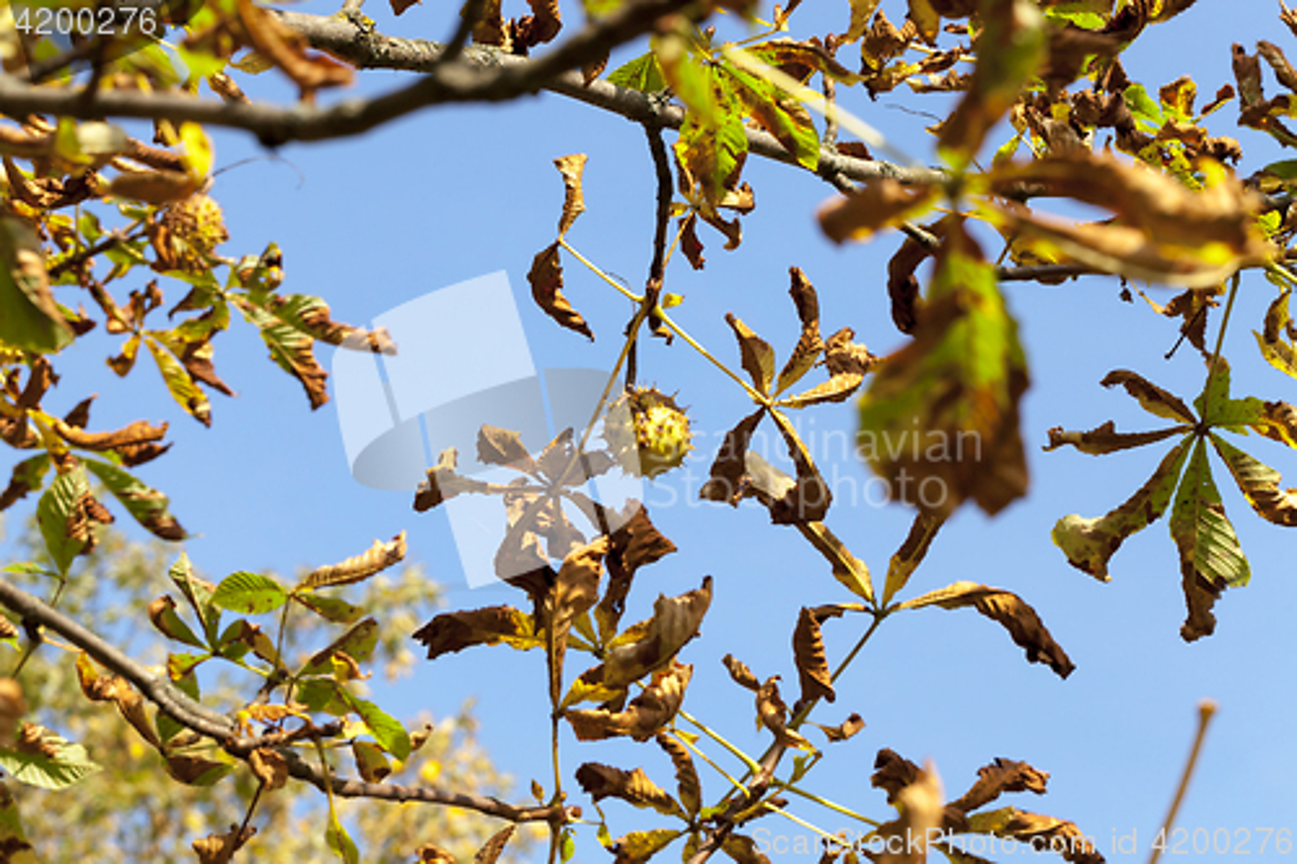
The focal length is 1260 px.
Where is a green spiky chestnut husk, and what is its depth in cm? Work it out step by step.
Position in the image: (647, 432)
Edge pixels: (626, 393), (667, 470)
Apparent size = √((667 − 626)² + (470 − 393)²) = 87 px
True size ≈ 5.4 cm
Distance = focal length × true size / apparent size = 1260 × 5.4 / 87 = 78.2 cm
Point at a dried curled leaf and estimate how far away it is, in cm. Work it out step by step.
Position in the image: (1005, 618)
Edge pixels: (937, 590), (1075, 668)
Apparent size = √((1075 − 937)² + (668 − 590)²) = 159 px
True size ≈ 8.3 cm
Distance = focal length × true size / apparent size = 1260 × 8.3 / 159 = 65.8 cm
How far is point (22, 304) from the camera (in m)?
0.417
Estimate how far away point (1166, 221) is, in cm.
29.1
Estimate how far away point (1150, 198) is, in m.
0.292
